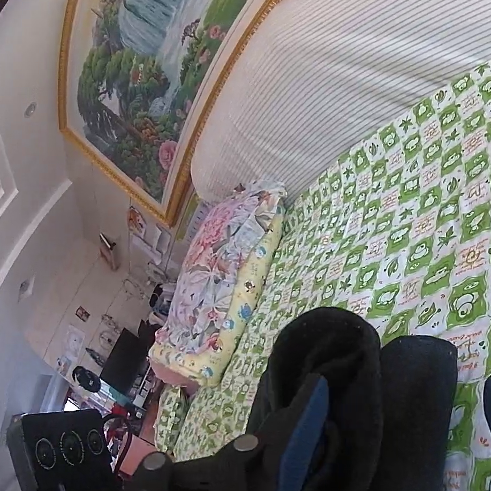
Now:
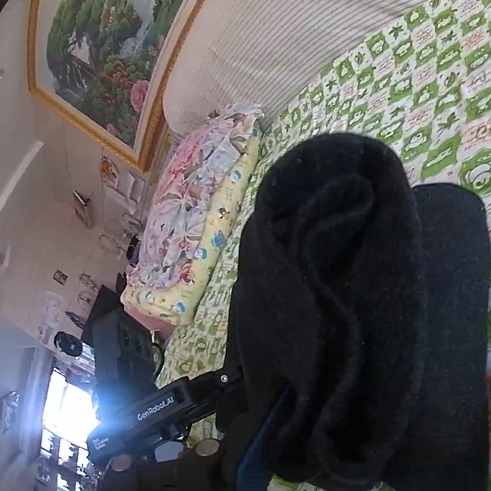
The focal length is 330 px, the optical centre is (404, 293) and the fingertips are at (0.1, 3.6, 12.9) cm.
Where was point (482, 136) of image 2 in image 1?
[471, 262]
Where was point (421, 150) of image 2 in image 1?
[423, 262]
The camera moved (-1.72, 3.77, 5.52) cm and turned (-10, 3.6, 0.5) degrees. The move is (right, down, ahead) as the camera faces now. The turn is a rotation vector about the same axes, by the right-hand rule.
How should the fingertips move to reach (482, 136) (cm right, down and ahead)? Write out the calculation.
Match in image 1: (471, 262)
Lens distortion: too large to triangulate
Depth by eye ≈ 21.3 cm
Right of the camera ≈ 5.6 cm
Down from the camera ≈ -11.3 cm
Offset = (right, down, depth) - fingertips = (5.6, -11.3, 21.3) - (0.1, 3.6, 12.9) = (5.5, -14.9, 8.4) cm
If I closed now, would that point be between the fingertips? no
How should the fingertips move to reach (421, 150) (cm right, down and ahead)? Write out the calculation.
Match in image 1: (423, 262)
Lens distortion: too large to triangulate
Depth by eye ≈ 27.6 cm
Right of the camera ≈ 1.5 cm
Down from the camera ≈ -12.9 cm
Offset = (right, down, depth) - fingertips = (1.5, -12.9, 27.6) - (0.1, 3.6, 12.9) = (1.4, -16.5, 14.7) cm
If I closed now, would that point be between the fingertips? no
